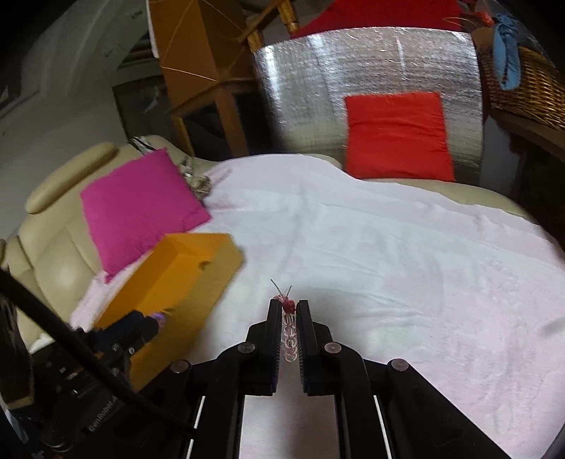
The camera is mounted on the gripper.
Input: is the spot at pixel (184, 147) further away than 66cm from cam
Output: yes
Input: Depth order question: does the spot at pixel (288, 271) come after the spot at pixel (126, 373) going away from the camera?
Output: yes
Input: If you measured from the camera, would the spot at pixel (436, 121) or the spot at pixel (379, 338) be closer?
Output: the spot at pixel (379, 338)
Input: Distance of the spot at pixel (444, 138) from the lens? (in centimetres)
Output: 54.3cm
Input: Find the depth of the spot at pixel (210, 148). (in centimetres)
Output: 97.5cm
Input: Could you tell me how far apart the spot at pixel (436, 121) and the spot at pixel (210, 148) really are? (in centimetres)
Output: 102.6cm
